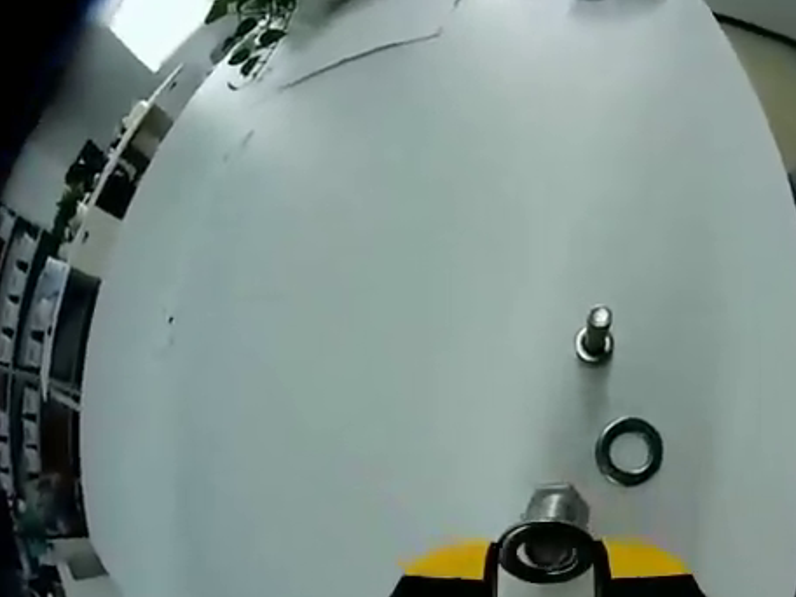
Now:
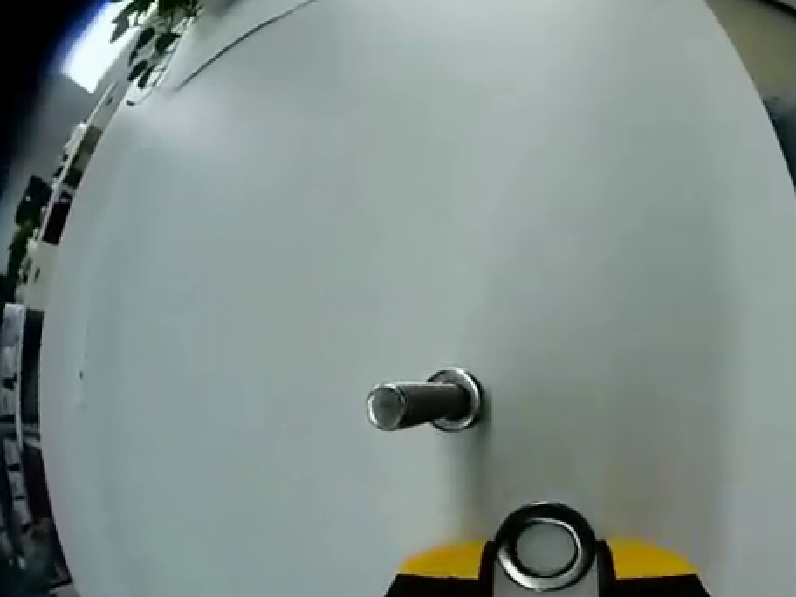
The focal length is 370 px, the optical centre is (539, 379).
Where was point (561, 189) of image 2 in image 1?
[657, 231]
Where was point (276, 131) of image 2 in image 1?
[434, 148]
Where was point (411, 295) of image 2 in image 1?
[561, 284]
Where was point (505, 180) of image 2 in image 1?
[622, 220]
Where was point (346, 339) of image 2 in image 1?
[511, 306]
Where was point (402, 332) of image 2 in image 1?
[554, 306]
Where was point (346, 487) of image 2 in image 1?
[497, 409]
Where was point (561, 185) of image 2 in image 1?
[657, 228]
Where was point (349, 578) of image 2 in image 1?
[481, 484]
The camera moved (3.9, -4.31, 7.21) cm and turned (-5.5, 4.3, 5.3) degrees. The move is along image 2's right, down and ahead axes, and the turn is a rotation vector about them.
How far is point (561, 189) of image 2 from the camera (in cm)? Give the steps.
Match in image 1: (657, 231)
Lens distortion: too large to triangulate
Depth by eye ≈ 12.9 cm
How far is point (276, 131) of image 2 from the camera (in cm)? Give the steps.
Match in image 1: (434, 148)
Lens distortion: too large to triangulate
Depth by eye ≈ 13.6 cm
